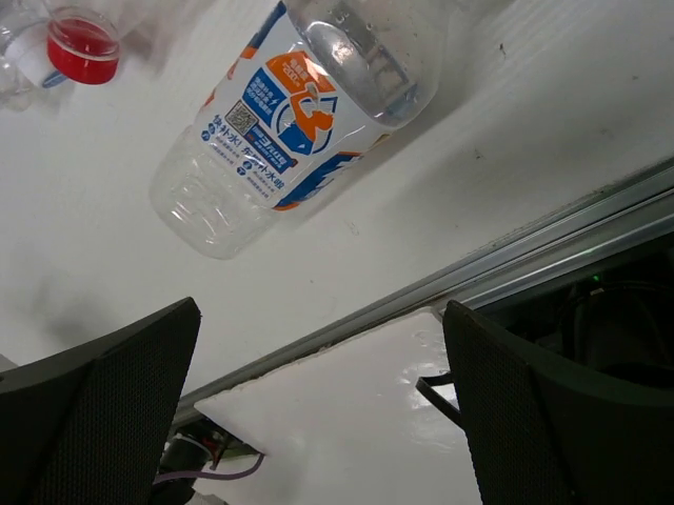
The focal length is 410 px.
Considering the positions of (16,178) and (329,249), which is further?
(16,178)

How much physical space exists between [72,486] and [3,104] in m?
0.35

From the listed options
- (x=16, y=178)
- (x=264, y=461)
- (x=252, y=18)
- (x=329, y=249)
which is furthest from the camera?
(x=264, y=461)

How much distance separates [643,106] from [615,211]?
2.06 inches

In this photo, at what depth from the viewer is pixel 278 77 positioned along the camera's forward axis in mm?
154

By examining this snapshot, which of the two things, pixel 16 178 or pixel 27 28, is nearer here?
pixel 27 28

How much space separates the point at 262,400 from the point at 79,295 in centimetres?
24.7

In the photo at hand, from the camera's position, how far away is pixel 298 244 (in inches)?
11.79

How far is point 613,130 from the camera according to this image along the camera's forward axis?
18.3 centimetres

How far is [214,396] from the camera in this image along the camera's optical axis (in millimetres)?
520

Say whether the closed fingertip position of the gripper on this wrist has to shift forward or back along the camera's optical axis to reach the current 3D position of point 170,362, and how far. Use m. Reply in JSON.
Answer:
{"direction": "back", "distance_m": 0.027}

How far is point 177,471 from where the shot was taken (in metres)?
0.57

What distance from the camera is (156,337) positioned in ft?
0.37

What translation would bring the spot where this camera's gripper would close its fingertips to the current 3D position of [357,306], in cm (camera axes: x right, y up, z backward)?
(2.2, -2.1, -17.2)

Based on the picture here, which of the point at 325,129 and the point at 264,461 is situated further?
the point at 264,461

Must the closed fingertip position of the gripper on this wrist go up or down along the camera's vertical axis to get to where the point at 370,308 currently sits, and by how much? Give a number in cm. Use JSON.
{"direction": "down", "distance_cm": 2.2}

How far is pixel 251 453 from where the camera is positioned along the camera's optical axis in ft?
2.01

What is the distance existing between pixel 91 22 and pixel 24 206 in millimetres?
265

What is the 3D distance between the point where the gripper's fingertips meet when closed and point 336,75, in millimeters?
84

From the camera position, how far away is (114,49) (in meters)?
0.21

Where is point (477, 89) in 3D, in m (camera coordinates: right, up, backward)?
(0.066, 0.079, -0.192)

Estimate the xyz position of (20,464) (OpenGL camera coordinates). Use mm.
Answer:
(-51, -33, -66)

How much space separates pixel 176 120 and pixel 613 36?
0.24 metres

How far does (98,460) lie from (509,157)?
206mm

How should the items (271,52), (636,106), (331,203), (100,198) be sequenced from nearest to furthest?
(271,52)
(636,106)
(331,203)
(100,198)

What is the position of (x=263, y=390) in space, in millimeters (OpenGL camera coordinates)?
(-82, -148, -461)

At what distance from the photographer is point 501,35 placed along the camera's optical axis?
0.573 feet
